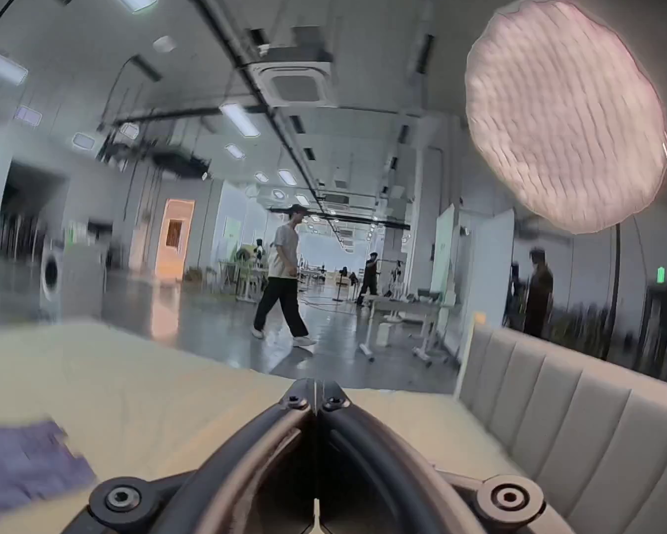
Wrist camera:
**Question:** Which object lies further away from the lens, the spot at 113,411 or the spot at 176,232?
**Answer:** spot at 176,232

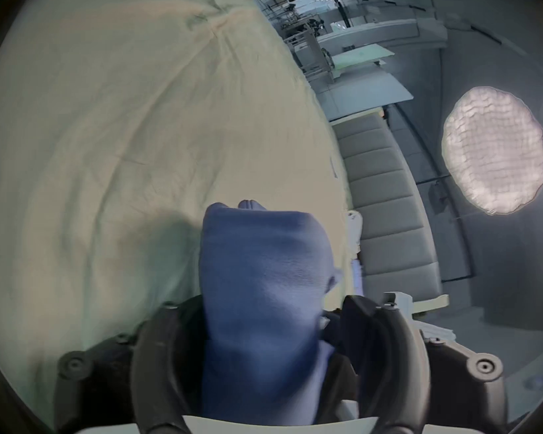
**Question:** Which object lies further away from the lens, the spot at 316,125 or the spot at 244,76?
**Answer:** spot at 316,125

